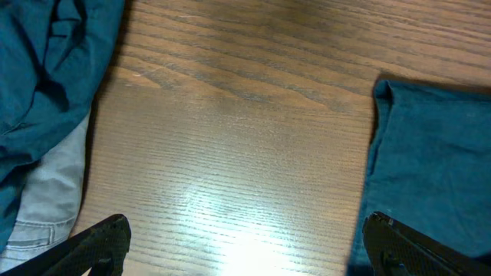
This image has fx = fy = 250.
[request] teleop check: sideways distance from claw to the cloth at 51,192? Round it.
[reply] left: 17 cm
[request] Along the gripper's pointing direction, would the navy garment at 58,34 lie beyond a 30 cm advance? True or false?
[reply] false
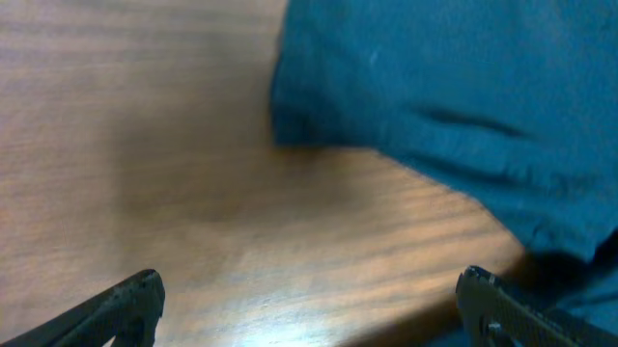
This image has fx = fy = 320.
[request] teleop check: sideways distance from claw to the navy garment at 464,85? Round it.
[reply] right: 10 cm
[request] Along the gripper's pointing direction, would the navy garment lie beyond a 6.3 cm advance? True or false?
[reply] true
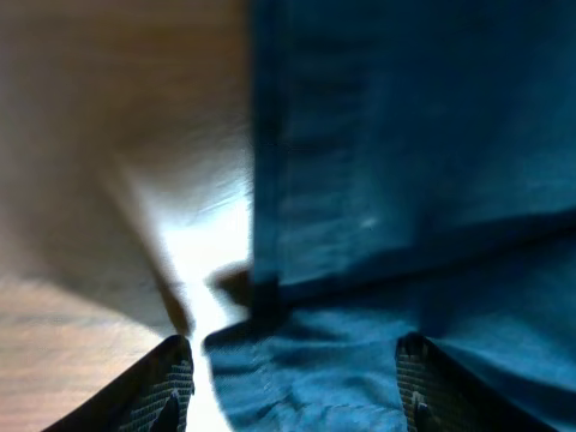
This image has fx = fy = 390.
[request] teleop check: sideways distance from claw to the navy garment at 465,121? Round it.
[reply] right: 3 cm
